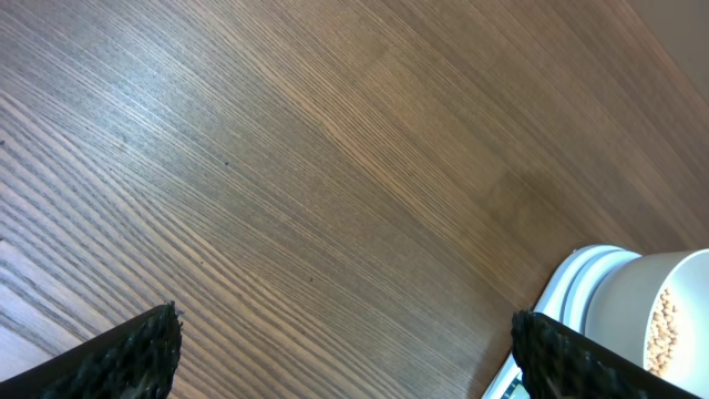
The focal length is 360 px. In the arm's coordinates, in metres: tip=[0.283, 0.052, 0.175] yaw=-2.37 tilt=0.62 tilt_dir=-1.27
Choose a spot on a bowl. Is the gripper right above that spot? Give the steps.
Bowl: at (626, 295)
Going straight down, the gripper lands at: (275, 265)
Error right in the picture ≈ 0.273 m
Error up in the picture ≈ -0.023 m
Picture right, in the arm's axes = (cos(yaw), sin(yaw)) = (cos(-2.37), sin(-2.37)) = (-0.717, -0.697)
Picture up, in the arm's axes = (-sin(yaw), cos(yaw)) = (0.697, -0.717)
Move = error right × picture right + error up × picture up = 0.273 × (-0.717, -0.697) + (-0.023) × (0.697, -0.717) = (-0.212, -0.174) m
Goal = tip + move = (0.283, 0.052) + (-0.212, -0.174) = (0.071, -0.122) m
Distance to move = √((-0.212)² + (-0.174)²) = 0.274 m
Lined up (within 0.02 m)? 0.274 ≥ 0.02, so no
